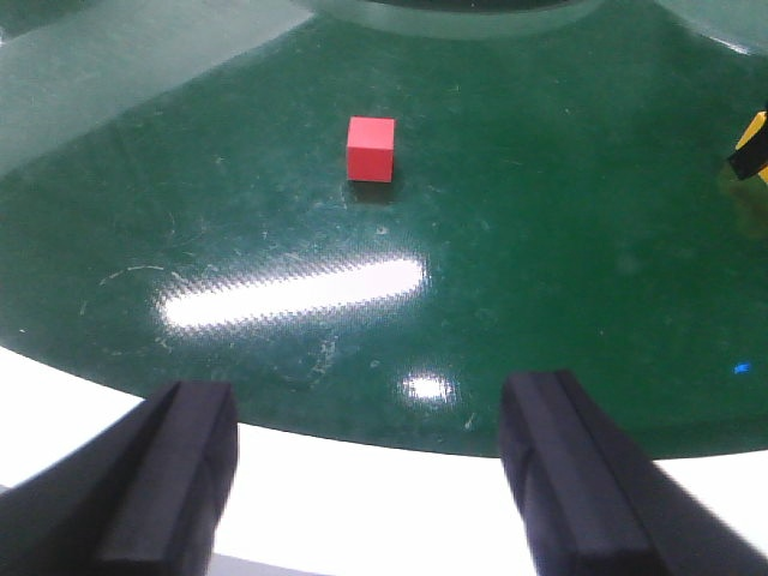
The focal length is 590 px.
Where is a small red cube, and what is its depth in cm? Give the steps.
Position in the image: (372, 135)
Edges: (368, 180), (371, 118)
Span in the image = sqrt((371 - 368)^2 + (180 - 118)^2) = 62 px
Physical span: about 4.7 cm
Distance = focal length * physical span / span in the image = 590 * 4.7 / 62 = 44.7 cm
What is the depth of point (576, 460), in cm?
8.7
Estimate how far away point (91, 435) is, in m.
0.301
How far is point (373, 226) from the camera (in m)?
0.432
